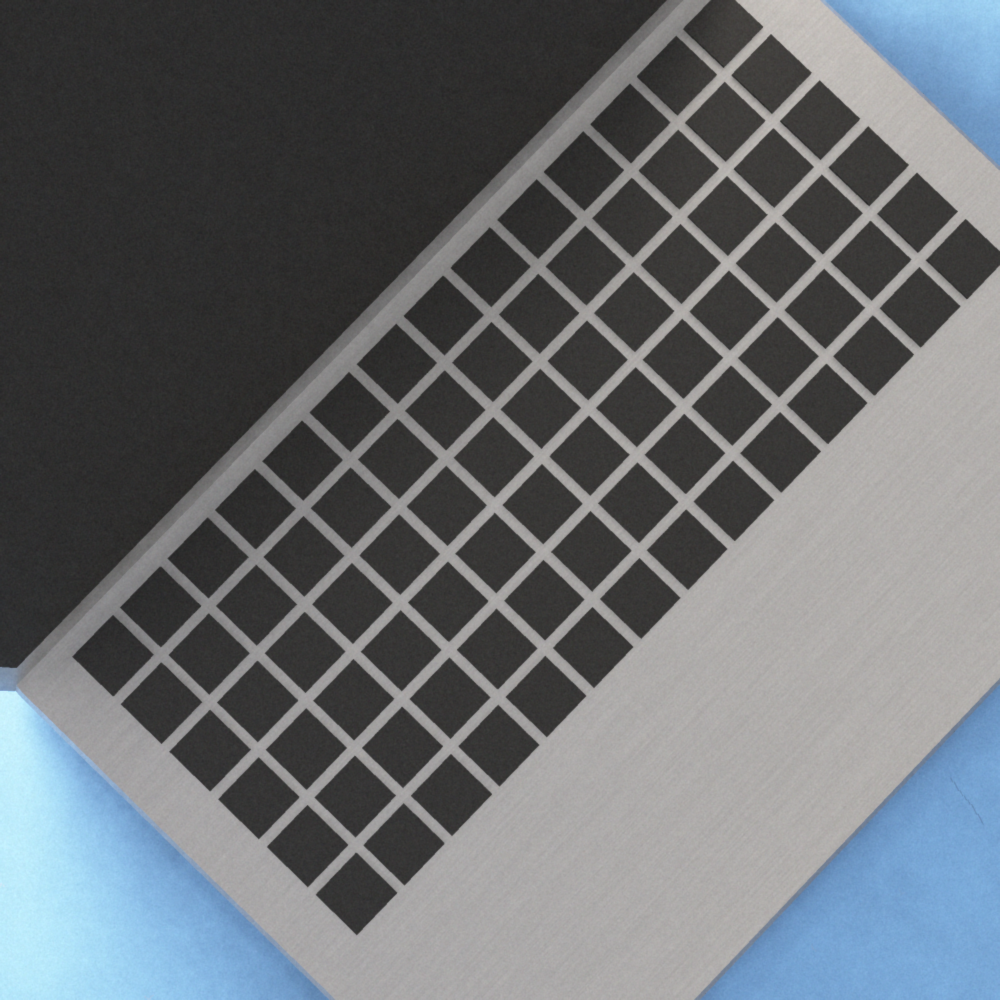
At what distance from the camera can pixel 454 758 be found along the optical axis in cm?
32.0

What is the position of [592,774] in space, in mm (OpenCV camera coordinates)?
(26, 77, 321)

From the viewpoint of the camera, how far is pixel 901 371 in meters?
0.32

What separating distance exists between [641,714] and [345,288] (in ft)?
0.47

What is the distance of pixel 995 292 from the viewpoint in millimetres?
325

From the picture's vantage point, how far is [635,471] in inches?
12.69

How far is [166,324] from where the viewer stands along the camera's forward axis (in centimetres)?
25.0

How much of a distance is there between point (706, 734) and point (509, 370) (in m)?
0.12

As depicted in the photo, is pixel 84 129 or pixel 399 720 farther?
pixel 399 720

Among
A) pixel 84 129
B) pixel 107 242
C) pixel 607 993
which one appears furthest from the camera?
pixel 607 993

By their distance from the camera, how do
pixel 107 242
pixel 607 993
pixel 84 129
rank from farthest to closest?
pixel 607 993 > pixel 107 242 > pixel 84 129

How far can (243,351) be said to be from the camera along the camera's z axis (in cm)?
28.3

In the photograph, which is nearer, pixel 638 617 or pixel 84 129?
pixel 84 129

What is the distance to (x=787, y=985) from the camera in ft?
1.09

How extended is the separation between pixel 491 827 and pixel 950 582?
146 mm

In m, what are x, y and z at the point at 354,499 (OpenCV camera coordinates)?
(-0.041, 0.000, 0.322)

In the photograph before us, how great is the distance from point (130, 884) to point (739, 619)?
0.19 m

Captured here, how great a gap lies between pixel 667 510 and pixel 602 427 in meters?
0.03

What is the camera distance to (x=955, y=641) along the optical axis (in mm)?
322

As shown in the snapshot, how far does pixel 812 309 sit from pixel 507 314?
8.6 cm

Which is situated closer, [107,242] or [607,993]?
[107,242]

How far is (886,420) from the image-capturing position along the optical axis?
0.32 m

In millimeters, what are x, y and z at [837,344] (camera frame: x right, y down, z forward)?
(95, -44, 324)
